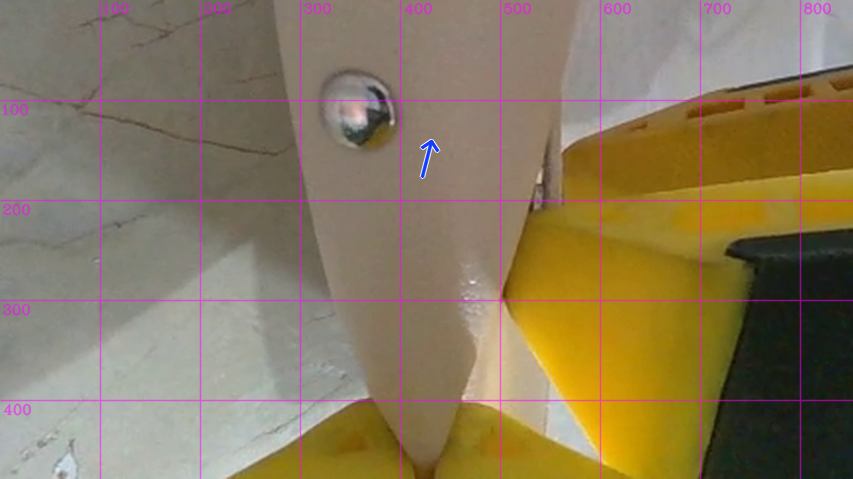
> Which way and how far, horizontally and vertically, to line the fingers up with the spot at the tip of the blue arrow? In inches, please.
Shift 0.0 inches right and 1.7 inches up.
